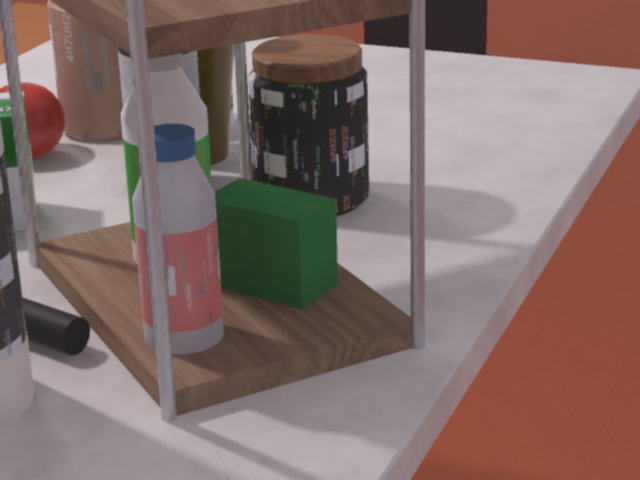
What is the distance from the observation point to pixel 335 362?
885mm

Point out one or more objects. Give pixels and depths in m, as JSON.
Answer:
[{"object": "jar", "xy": [311, 117], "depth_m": 1.060}]

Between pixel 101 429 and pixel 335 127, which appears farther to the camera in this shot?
pixel 335 127

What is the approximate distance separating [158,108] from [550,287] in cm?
183.5

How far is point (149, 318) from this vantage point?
0.88m

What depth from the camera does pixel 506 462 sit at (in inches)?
85.03

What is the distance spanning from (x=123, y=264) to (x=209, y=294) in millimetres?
144

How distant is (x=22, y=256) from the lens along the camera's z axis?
1.05 m

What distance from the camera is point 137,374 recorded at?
0.88 meters

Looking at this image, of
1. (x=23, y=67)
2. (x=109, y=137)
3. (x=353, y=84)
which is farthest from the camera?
(x=23, y=67)

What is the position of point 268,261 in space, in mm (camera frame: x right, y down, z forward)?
(-33, 14, 926)

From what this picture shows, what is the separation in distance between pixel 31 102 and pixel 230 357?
1.376 feet

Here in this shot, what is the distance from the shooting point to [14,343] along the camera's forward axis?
2.736ft

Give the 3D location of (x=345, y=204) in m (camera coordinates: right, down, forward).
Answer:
(0.019, -0.027, 1.097)

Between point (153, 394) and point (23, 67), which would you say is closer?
point (153, 394)

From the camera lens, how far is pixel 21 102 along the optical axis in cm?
98.8

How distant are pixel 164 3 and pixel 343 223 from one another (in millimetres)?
337

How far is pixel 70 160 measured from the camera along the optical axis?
123.0 centimetres
